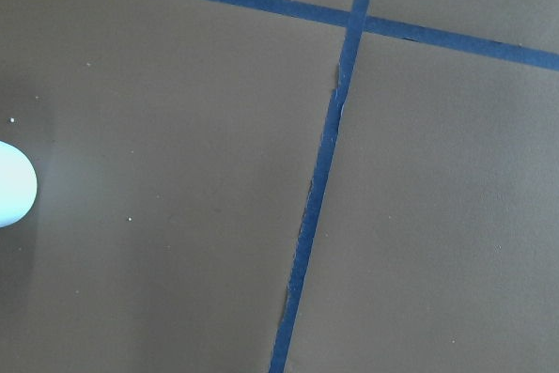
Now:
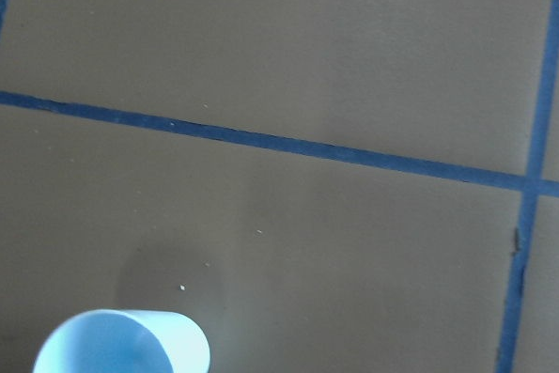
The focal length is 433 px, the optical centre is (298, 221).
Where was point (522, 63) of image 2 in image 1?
out of view
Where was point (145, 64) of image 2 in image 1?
out of view
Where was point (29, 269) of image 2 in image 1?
out of view
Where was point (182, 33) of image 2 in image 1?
out of view
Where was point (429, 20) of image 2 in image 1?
out of view
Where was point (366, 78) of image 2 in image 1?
out of view
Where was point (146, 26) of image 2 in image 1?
out of view
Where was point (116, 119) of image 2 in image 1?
out of view
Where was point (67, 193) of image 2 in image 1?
out of view
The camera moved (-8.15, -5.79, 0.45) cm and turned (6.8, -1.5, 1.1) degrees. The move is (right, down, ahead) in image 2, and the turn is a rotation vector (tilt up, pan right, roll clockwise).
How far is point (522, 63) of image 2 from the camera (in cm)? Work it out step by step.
In image 1: out of view, so can't triangulate
Depth by eye ≈ 29.0 cm
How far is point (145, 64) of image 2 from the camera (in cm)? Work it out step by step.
In image 1: out of view, so can't triangulate
Depth by eye ≈ 31.2 cm
